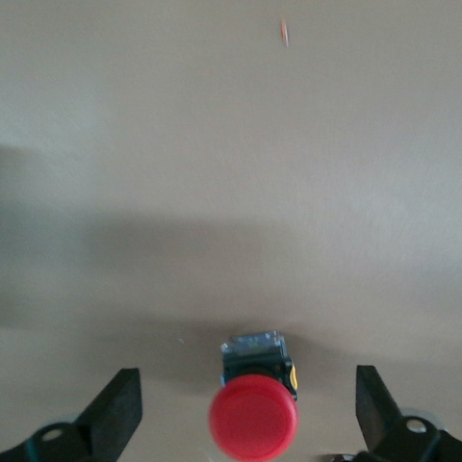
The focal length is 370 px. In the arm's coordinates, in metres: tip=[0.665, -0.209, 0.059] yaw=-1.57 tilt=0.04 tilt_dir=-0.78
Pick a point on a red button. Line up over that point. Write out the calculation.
Red button: at (254, 420)
Spot straight below the gripper: (250, 376)
Gap right in the picture ≈ 0.002 m
Gap up in the picture ≈ -0.014 m
Picture right, in the arm's axes = (cos(yaw), sin(yaw)) = (cos(-1.57), sin(-1.57)) = (0.001, -1.000)
Picture up, in the arm's axes = (-sin(yaw), cos(yaw)) = (1.000, 0.001)
Move = gap right · picture right + gap up · picture up = 0.002 · (0.001, -1.000) + (-0.014) · (1.000, 0.001) = (-0.014, -0.002) m
Goal = tip + move = (0.665, -0.209) + (-0.014, -0.002) = (0.651, -0.211) m
Length of the move = √((-0.014)² + (-0.002)²) = 0.014 m
Lined up to begin with (within 0.02 m)? 0.014 < 0.02, so yes
